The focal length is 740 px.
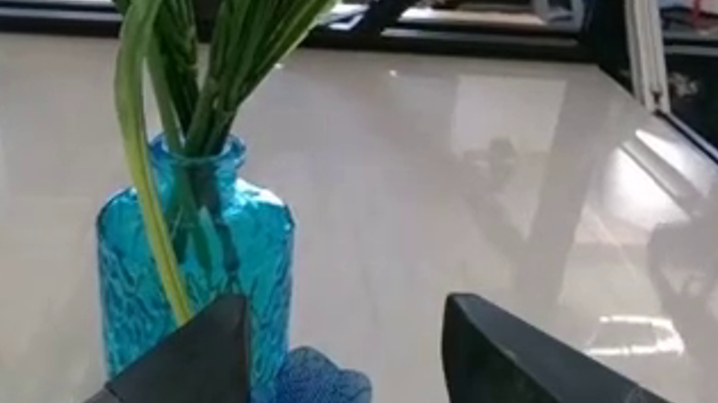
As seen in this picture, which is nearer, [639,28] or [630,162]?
[630,162]

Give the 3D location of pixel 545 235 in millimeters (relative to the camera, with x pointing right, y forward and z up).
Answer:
(104, 434, -20)

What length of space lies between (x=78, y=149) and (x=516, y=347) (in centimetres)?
43.2

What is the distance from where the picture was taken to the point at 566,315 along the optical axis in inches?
14.44

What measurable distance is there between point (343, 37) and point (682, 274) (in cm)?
39.7

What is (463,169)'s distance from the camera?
503 mm

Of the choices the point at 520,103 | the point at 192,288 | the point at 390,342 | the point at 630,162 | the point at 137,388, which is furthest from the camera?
the point at 520,103

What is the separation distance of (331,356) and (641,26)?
1.601 feet

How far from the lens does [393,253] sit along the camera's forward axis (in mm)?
398

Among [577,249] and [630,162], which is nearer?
[577,249]

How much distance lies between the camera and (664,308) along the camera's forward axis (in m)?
0.380

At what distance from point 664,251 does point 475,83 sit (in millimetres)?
279

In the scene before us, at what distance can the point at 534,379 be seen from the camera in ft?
0.260

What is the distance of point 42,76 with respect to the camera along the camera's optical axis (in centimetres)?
57.1

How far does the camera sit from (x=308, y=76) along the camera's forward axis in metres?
0.638

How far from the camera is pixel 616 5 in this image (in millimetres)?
700

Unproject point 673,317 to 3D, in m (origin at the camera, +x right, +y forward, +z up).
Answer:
(0.151, 0.375, -0.056)

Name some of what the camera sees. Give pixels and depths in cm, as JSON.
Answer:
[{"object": "blue vase", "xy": [197, 251], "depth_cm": 22.4}]
